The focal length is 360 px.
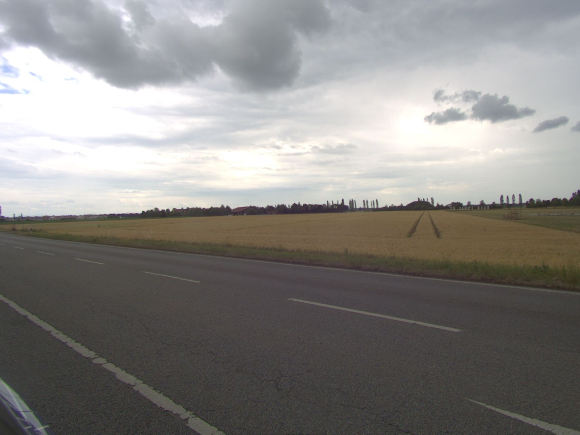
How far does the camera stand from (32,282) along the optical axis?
29.8ft

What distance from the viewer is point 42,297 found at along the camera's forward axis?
728cm

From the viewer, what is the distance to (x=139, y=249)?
19.4 meters

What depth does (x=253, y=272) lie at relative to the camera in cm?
1018

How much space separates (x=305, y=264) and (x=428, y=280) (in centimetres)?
446

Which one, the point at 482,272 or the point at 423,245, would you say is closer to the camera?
the point at 482,272

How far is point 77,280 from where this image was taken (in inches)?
369

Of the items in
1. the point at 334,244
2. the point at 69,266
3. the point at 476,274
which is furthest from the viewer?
the point at 334,244

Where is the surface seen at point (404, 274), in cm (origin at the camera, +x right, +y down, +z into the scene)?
(298, 145, 931)

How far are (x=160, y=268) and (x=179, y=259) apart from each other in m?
2.91

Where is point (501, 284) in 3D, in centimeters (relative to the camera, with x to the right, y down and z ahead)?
(464, 142, 781)

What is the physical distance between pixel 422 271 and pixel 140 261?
10077 millimetres

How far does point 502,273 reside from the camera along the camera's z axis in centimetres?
863

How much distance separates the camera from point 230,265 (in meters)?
12.2

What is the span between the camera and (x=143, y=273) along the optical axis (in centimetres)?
1032

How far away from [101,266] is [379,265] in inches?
354

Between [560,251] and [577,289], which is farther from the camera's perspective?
[560,251]

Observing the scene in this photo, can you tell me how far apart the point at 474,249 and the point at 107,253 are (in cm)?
1698

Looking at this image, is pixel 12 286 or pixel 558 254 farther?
pixel 558 254

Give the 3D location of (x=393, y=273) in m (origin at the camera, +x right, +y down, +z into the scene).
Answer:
(2.77, 1.46, 9.62)

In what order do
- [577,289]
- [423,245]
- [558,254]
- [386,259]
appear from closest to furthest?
[577,289], [386,259], [558,254], [423,245]

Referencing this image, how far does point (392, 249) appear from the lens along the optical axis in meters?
16.1

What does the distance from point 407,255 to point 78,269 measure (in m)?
11.7
